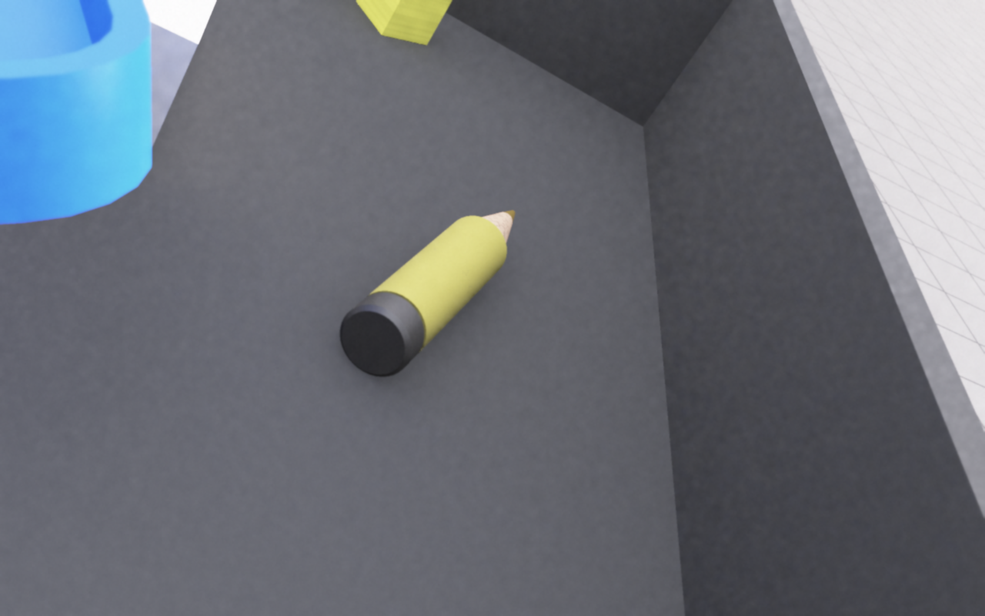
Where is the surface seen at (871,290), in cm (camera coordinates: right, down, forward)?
(7.5, -0.3, 23.0)

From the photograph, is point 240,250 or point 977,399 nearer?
point 240,250

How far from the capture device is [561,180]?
0.365 m

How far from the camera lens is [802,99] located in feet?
1.016

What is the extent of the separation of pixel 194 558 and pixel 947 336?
35.2 cm

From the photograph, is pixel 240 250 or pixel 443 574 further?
pixel 240 250

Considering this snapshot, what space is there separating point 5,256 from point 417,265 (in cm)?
8.4

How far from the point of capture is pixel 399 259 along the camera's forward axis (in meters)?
0.281

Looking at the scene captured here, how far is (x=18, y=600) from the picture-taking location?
16.3 cm

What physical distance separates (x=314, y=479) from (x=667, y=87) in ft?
0.876

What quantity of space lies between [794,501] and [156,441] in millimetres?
117

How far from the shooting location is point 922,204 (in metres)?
0.577

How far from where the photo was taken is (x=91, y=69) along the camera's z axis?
13.3cm

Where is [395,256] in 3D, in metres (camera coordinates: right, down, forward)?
(-0.023, -0.013, 0.281)

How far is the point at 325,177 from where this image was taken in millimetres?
292

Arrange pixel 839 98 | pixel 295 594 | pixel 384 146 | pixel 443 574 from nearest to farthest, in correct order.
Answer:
pixel 295 594 → pixel 443 574 → pixel 384 146 → pixel 839 98

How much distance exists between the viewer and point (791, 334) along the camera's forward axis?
0.827ft

